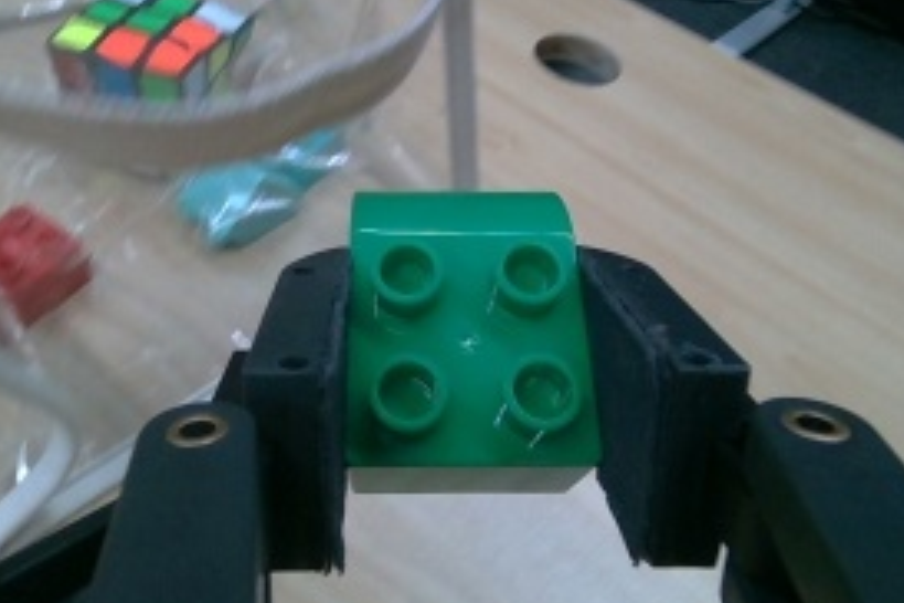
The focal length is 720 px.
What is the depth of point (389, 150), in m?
0.335
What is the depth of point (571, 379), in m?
0.088
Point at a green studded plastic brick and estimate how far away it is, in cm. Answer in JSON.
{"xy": [471, 399], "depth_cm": 9.0}
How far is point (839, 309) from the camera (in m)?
0.308
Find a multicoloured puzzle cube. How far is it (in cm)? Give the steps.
Pixel: (150, 44)
Endpoints: (58, 30), (240, 46)
Size in the image = √((240 − 58)² + (46 − 30)²) = 183 px
Real size ≈ 6.7 cm
Distance from the camera = focal length × real size ÷ size in the image = 720 × 6.7 ÷ 183 = 26.4 cm
